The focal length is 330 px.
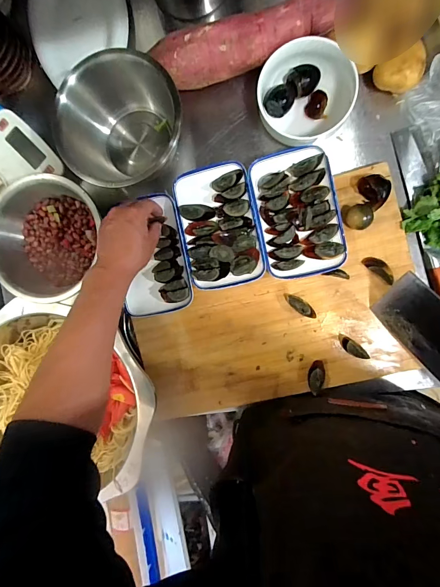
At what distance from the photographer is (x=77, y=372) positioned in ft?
1.21

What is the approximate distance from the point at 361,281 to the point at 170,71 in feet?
1.40

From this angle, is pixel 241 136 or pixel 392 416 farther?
pixel 241 136

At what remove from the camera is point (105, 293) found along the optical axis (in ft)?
1.33

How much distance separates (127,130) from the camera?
0.58 meters

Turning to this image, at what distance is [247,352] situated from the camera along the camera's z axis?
0.55 metres

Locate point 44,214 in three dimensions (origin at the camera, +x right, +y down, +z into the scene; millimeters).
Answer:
(-299, -135, 567)

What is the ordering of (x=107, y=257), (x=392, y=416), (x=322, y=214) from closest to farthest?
1. (x=392, y=416)
2. (x=107, y=257)
3. (x=322, y=214)

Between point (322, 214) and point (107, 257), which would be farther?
point (322, 214)

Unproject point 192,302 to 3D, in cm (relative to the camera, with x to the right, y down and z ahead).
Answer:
(-4.5, 1.6, 54.9)

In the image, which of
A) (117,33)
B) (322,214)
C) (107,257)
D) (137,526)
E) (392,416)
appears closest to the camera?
(392,416)

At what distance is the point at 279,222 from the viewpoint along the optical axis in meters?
0.51

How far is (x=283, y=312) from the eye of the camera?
53.6 cm

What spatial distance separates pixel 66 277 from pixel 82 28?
1.387 feet

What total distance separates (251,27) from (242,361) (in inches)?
19.56

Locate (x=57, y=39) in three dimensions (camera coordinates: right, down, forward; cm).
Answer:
(-27.4, -42.8, 56.1)

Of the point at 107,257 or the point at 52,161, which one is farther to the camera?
the point at 52,161

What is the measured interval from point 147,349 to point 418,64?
23.15 inches

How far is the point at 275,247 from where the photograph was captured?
0.51 meters

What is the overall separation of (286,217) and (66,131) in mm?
357

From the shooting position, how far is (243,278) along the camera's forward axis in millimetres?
523

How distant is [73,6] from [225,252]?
0.49 metres

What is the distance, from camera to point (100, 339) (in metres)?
0.39
